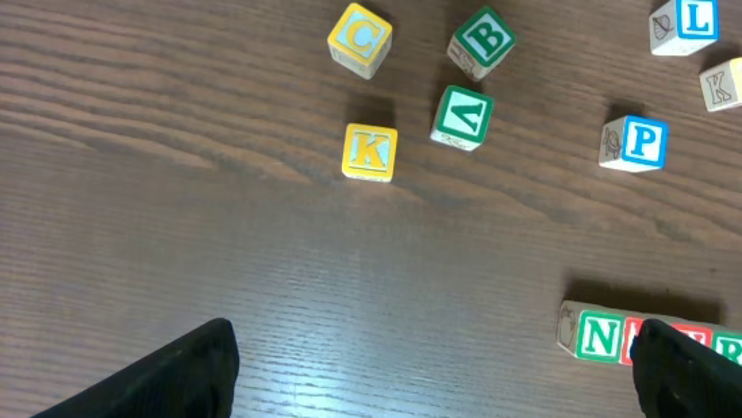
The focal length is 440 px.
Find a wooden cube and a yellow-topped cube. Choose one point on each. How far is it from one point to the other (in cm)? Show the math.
Wooden cube: pixel (685, 20), depth ≈ 28.9 cm
Yellow-topped cube: pixel (369, 141), depth ≈ 26.0 cm
Offset across the image ≈ 22.2 cm
Depth offset = 28.9 - 26.0 = 2.9 cm
Total distance = sqrt(offset across the image^2 + depth offset^2) = sqrt(22.2^2 + 2.9^2) = 22.4 cm
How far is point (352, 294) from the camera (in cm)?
28.4
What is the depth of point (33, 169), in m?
0.265
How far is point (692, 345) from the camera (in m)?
0.079
